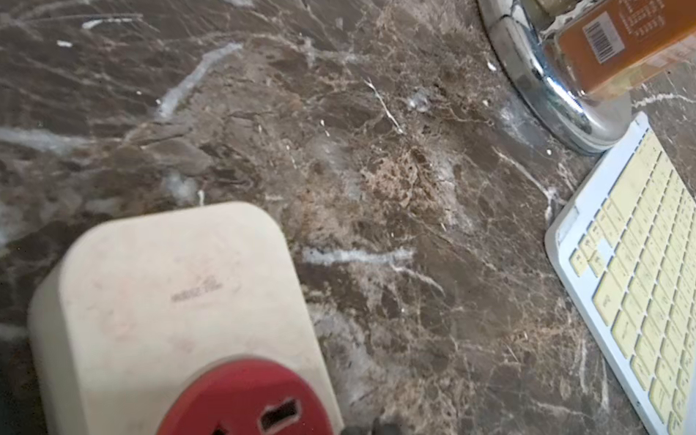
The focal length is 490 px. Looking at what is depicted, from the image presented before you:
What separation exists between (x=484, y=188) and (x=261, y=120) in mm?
114

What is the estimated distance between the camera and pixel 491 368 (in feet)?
0.607

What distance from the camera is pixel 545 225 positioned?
9.68 inches

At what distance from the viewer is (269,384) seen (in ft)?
0.307

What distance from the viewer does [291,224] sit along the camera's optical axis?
152 millimetres

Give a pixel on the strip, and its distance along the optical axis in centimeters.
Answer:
(164, 298), 9.2 centimeters

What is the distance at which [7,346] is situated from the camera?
0.332 ft

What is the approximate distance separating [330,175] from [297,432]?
89 millimetres

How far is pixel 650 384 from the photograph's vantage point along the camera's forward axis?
24.6 centimetres

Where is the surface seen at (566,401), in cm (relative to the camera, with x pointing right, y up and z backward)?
(9.1, -7.0, -20.6)

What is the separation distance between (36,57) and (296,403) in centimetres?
10.0

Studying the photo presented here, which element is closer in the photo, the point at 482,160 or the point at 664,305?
the point at 482,160

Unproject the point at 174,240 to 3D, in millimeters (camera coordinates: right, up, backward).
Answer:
(-33, -4, -97)

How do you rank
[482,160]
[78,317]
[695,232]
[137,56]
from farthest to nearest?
[695,232] → [482,160] → [137,56] → [78,317]

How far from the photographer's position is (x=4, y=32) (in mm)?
119

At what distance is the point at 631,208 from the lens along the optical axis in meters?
0.310

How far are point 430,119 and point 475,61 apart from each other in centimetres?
6.9

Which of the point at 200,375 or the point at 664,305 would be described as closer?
the point at 200,375
